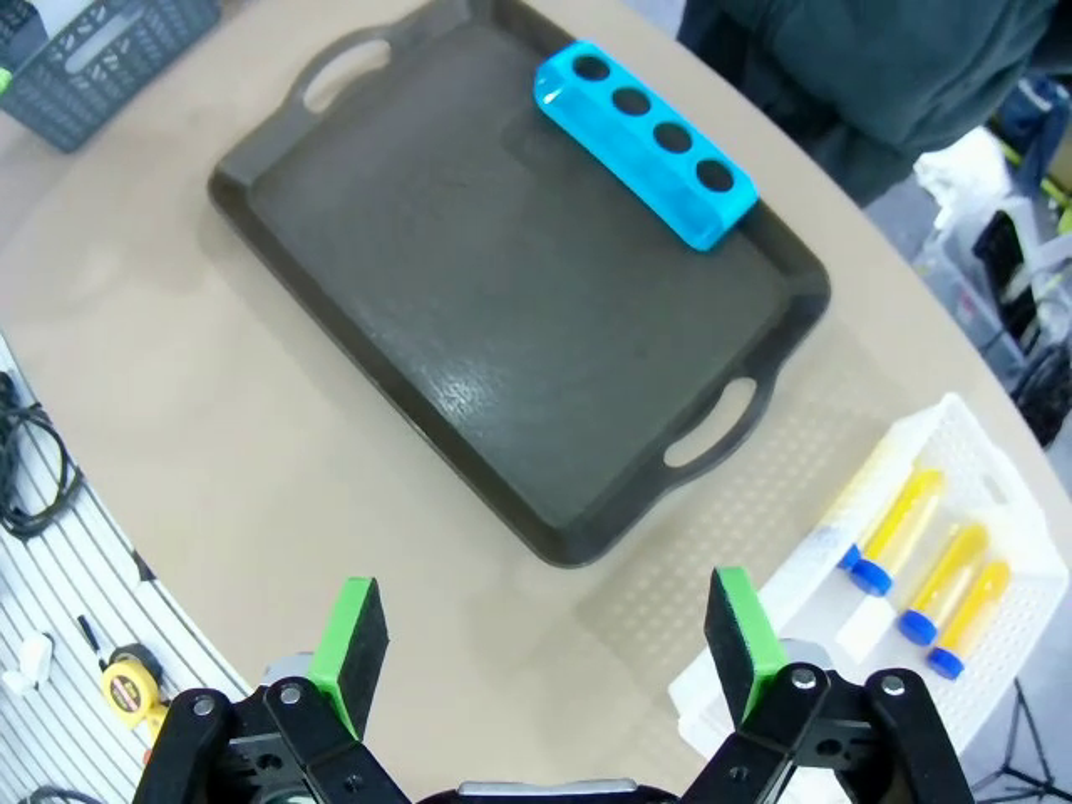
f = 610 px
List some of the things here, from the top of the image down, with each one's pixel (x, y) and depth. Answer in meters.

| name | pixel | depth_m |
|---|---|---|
| gray plastic basket | [113, 49] | 0.352 |
| dark brown serving tray | [563, 350] | 0.405 |
| black coiled cable | [15, 417] | 0.483 |
| yellow tube with blue cap | [893, 541] | 0.382 |
| white plastic basket | [809, 600] | 0.400 |
| yellow tube with blue cap | [935, 602] | 0.377 |
| yellow tube with blue cap | [968, 622] | 0.371 |
| yellow tape measure | [129, 682] | 0.445 |

